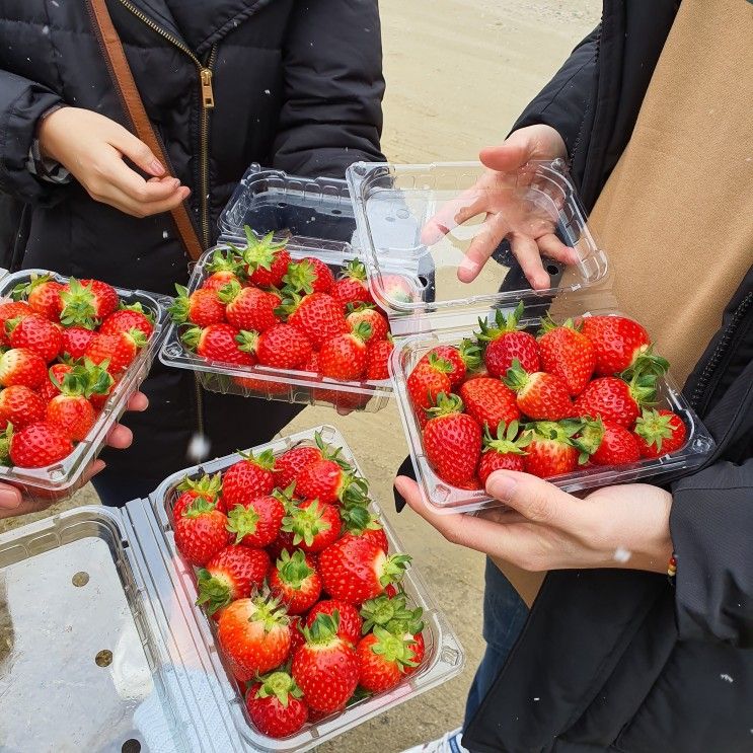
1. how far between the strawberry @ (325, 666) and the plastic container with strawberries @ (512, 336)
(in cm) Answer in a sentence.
It comes to 21.4 cm.
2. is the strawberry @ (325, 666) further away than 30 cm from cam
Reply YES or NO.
YES.
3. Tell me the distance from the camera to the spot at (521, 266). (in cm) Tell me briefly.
74.1 cm or so.
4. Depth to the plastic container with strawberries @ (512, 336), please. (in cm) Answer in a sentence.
Its depth is about 64.8 cm.
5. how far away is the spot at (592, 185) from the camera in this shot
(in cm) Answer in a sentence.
The camera is 67.2 cm from the spot at (592, 185).
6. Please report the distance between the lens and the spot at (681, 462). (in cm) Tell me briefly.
Depth: 61.5 cm.
